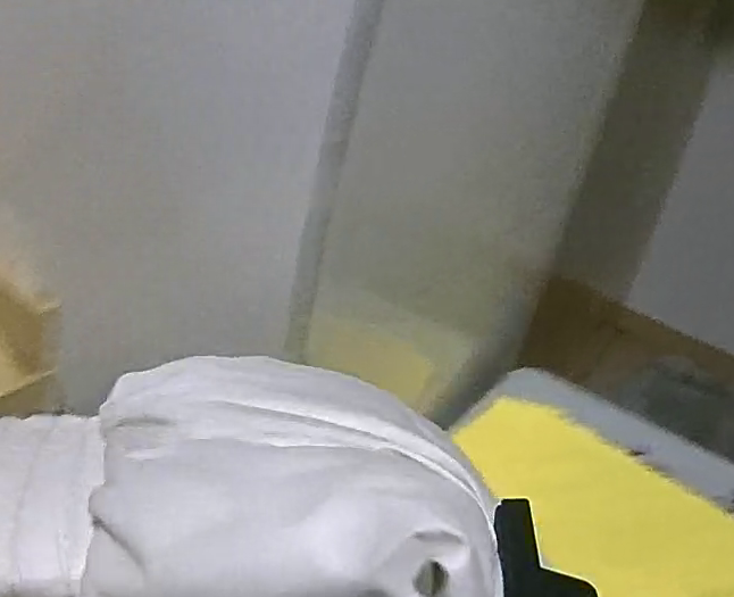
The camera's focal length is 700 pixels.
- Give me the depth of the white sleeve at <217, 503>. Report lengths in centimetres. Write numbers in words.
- Ten centimetres.
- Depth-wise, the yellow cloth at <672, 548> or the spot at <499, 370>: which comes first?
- The yellow cloth at <672, 548>.
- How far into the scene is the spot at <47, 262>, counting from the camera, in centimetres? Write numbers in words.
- Forty centimetres.
